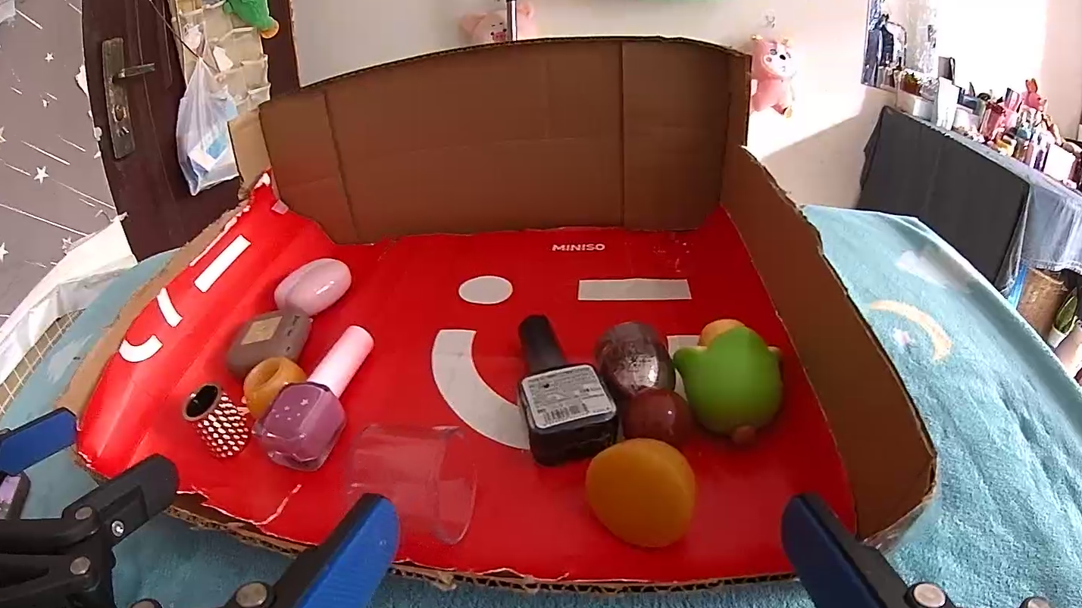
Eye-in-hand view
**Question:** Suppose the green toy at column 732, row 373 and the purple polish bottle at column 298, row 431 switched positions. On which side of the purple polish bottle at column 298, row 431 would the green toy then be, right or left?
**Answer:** left

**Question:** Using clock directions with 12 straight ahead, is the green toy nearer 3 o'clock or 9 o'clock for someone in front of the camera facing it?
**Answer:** 9 o'clock

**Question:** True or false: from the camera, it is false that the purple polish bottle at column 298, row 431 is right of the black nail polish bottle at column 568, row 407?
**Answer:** true

